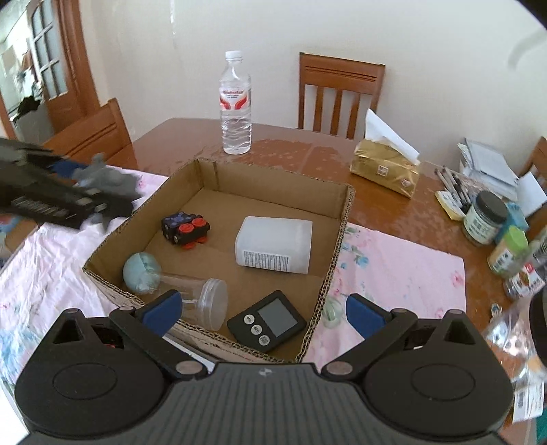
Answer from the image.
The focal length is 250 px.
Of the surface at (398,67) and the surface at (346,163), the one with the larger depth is the surface at (398,67).
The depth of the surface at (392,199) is 421 mm.
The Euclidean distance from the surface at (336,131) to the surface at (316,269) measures 1020 mm.
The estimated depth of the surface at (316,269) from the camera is 302 mm.
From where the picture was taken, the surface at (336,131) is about 1122 mm away.
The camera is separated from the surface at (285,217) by 376 mm.
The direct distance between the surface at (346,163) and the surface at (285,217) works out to 225 mm.
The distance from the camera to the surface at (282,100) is 1179 mm.
